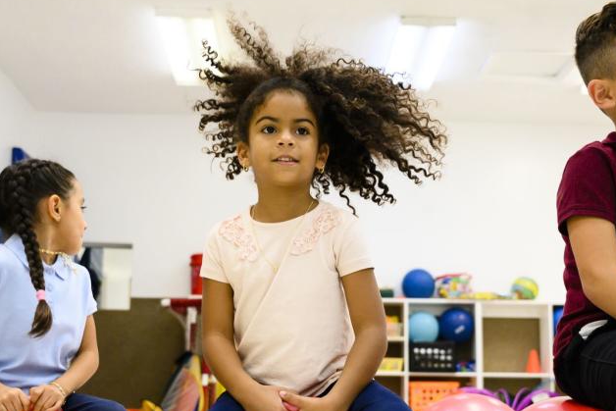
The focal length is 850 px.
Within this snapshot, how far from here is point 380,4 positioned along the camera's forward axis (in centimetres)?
592

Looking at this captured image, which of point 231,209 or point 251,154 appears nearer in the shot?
point 251,154

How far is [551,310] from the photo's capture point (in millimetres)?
7587

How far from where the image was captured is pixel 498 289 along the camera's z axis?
7.99 meters

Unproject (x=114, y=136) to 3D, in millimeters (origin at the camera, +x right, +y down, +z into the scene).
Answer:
(-1830, -640, 8175)

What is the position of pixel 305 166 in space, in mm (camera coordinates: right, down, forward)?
(-6, -95, 2109)

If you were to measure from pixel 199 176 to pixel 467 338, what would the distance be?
2910mm

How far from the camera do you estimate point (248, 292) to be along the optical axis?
2028 mm

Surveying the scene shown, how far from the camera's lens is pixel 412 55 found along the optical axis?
6718 mm

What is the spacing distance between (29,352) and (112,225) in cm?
577

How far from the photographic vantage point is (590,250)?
1.62 metres

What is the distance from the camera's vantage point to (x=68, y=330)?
94.0 inches

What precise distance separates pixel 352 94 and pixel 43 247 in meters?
1.04

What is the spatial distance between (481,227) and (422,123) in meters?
5.64

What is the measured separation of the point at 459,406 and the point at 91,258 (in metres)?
5.13

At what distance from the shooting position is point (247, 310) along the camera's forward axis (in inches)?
79.8

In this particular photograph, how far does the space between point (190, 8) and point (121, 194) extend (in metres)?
2.55

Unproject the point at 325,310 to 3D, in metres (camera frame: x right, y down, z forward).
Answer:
(0.04, 0.25, 1.97)

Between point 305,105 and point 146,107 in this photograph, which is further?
point 146,107

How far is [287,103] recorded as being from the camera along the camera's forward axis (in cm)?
212

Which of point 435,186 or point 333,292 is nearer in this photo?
point 333,292
